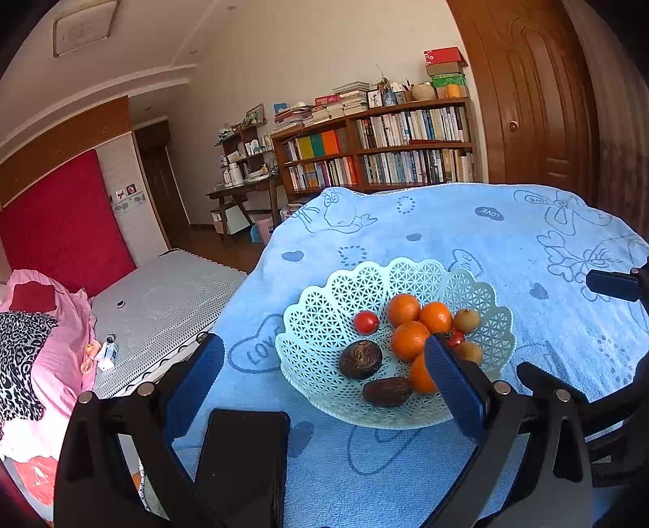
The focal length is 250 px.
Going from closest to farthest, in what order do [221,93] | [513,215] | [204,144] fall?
1. [513,215]
2. [221,93]
3. [204,144]

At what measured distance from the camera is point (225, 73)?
2.268 metres

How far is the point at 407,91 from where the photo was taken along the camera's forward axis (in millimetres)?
1185

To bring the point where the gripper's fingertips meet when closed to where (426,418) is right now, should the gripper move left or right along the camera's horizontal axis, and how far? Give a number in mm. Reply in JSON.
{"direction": "right", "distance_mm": 70}

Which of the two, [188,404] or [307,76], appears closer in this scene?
[188,404]

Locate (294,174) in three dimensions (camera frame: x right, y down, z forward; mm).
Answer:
(-246, -832, 2145)

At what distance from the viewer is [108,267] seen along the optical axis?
222.2 cm

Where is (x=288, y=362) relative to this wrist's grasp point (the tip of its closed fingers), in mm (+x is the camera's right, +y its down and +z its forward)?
(-28, 46, 68)

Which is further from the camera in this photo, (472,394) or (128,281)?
(128,281)

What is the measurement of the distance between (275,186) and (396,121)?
1.260 meters

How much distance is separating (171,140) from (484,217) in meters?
5.747

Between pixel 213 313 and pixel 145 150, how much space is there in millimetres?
5009

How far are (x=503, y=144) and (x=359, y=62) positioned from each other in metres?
1.171

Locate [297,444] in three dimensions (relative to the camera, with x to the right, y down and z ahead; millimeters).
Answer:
(-21, 148, 168)

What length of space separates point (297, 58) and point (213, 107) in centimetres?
171.4

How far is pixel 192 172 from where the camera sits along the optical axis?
402.0 centimetres

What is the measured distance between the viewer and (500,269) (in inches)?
12.01

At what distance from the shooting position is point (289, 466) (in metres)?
0.152

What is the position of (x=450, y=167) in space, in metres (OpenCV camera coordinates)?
(0.775, -0.594, 1.286)

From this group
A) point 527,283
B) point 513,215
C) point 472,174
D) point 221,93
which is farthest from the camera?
point 221,93

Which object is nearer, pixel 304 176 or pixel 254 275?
pixel 254 275

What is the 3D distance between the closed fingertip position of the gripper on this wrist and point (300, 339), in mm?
119

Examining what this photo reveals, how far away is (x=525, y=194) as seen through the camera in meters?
0.489

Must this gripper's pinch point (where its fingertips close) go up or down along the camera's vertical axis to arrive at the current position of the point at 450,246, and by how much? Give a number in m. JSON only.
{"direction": "up", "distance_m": 0.068}

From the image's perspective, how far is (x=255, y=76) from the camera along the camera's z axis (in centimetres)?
203.5

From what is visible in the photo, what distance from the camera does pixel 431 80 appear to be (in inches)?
43.15

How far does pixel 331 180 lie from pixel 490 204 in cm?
158.0
